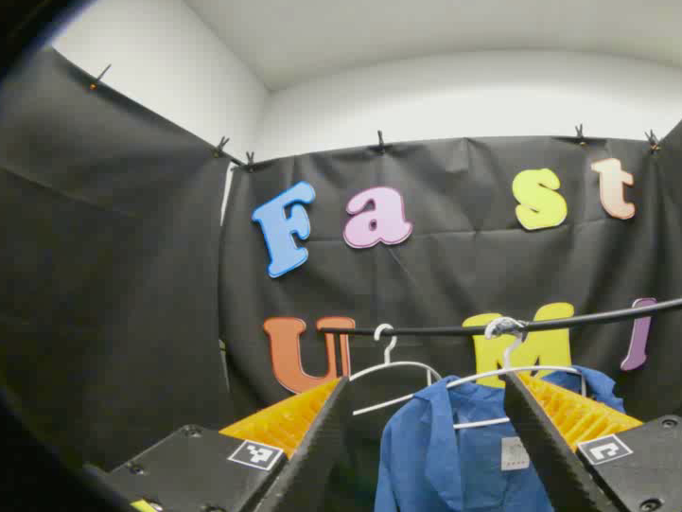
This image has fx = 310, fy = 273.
1. In terms of distance to the camera, which is greater: the black rail located at (582, 319) or the point at (288, 188)?
The point at (288, 188).
2. Is the point at (558, 209) further away from the camera than the point at (614, 446)? Return a boolean.
True
3. How far back is the point at (323, 114) relative to the point at (368, 458), as seen by the camera?
The point at (323, 114) sits 1411 mm further back.
4. Say whether the point at (417, 434) sits closer to the lens than the point at (433, 66) does. Return a boolean.
True
